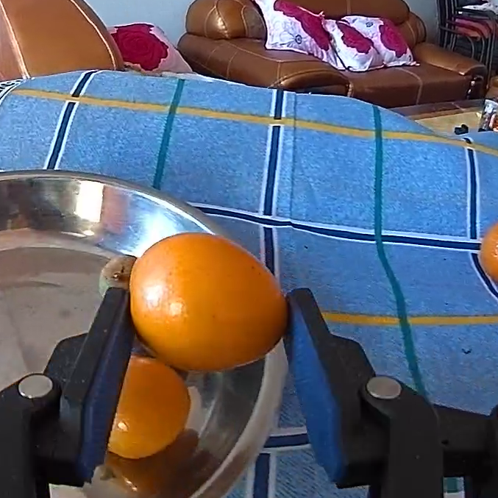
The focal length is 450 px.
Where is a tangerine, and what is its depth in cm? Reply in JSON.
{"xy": [206, 306], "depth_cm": 10.1}
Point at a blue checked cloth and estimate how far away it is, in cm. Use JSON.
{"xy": [369, 210], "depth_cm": 30.1}
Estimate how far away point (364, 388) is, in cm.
7.5
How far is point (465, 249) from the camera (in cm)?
28.6
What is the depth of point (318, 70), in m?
2.029
